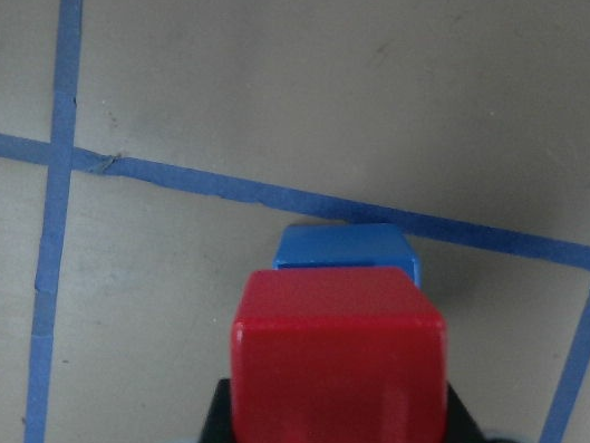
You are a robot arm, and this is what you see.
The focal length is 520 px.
From the viewpoint of this photo, the point at (x=206, y=113) is 8.4 in away.
The real-world distance between the red block at (x=340, y=369) and the blue block at (x=347, y=250) is approximately 2.6 in.
Ranking the blue block at (x=347, y=250) and the point at (x=267, y=325) by depth, the farther comes out as the blue block at (x=347, y=250).
Of the red block at (x=340, y=369) and the point at (x=588, y=228), nearest the camera position is the red block at (x=340, y=369).
